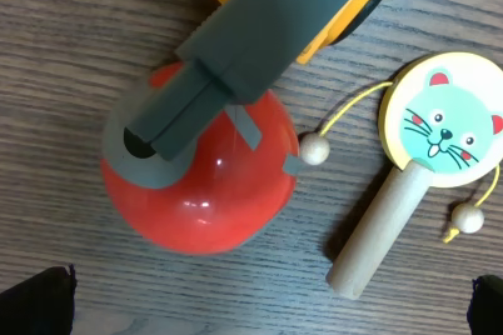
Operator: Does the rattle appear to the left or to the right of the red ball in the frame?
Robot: right
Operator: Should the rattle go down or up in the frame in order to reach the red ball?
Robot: down
